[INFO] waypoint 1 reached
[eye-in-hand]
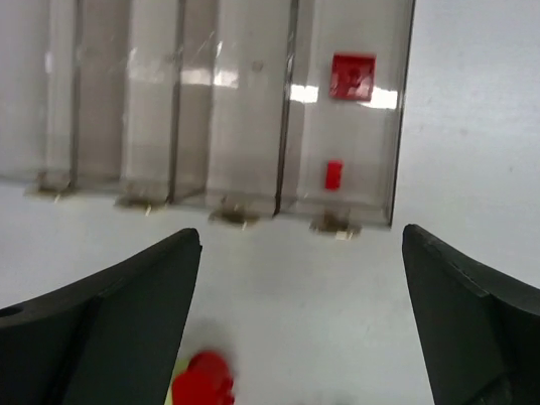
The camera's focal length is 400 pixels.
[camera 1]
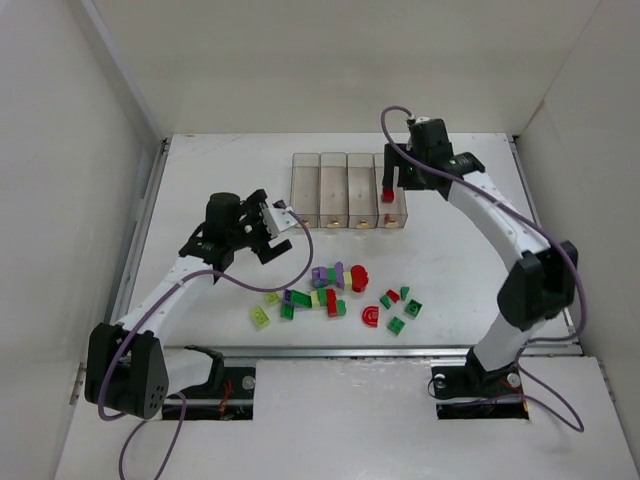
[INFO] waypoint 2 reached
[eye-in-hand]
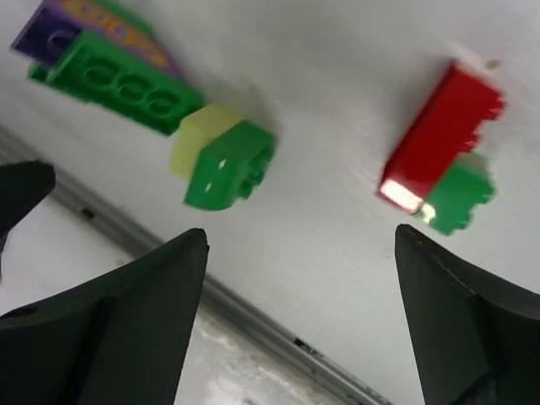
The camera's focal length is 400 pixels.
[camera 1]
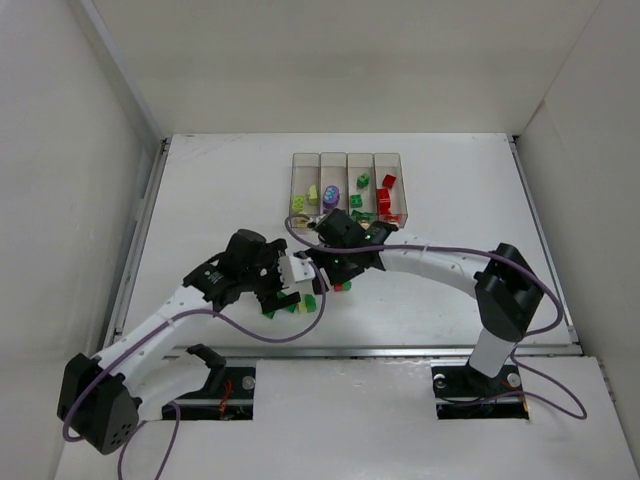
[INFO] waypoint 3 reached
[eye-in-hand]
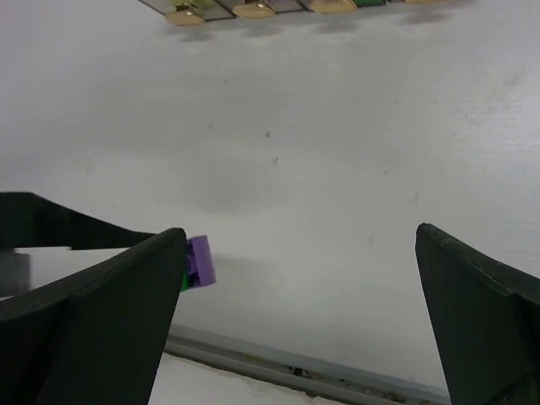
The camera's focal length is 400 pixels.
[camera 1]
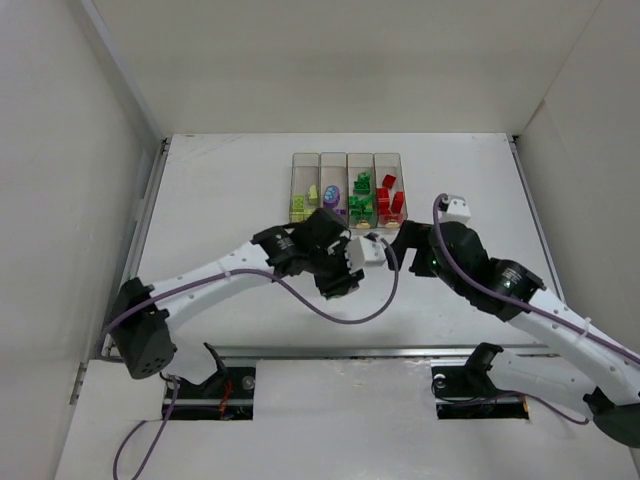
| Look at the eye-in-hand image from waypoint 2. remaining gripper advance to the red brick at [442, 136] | 3.5 centimeters. |
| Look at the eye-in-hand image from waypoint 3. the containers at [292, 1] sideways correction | Left by 1.3 centimeters. |
